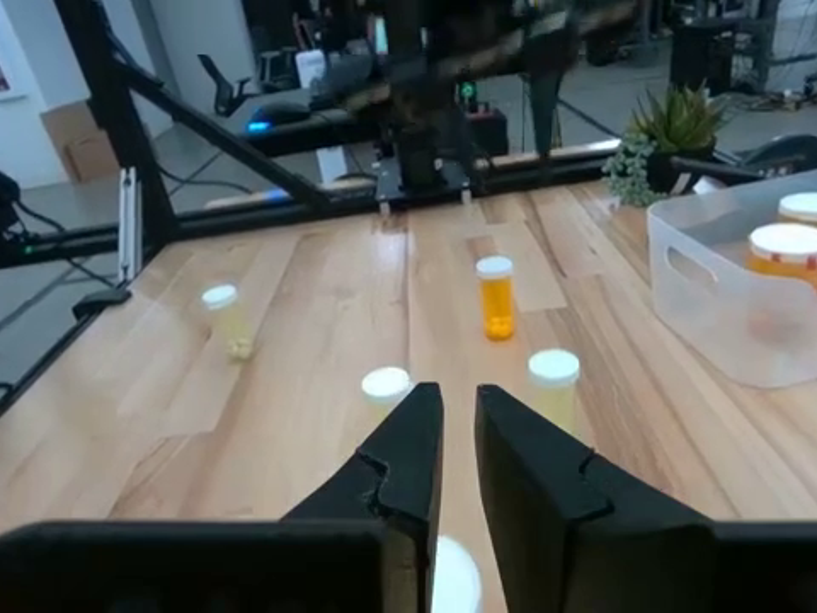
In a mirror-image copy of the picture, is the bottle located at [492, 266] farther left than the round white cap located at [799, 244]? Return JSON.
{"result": "no"}

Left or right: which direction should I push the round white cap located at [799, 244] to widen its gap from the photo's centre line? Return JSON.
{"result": "right"}

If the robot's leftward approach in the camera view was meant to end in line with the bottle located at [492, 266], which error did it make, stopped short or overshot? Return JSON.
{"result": "overshot"}

